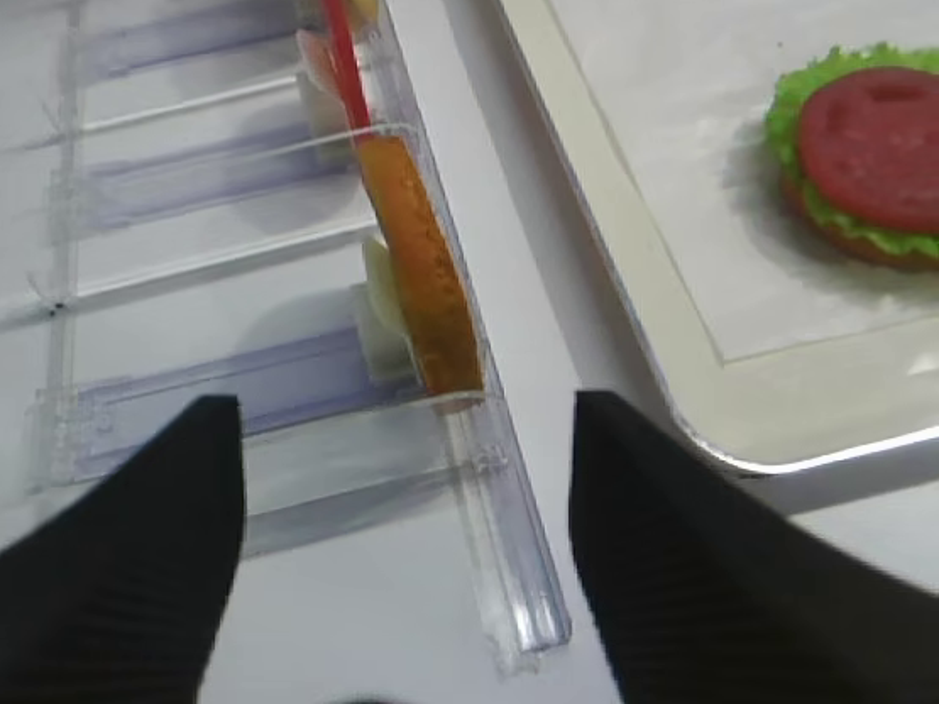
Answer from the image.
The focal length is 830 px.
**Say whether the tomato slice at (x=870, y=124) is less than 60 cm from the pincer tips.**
yes

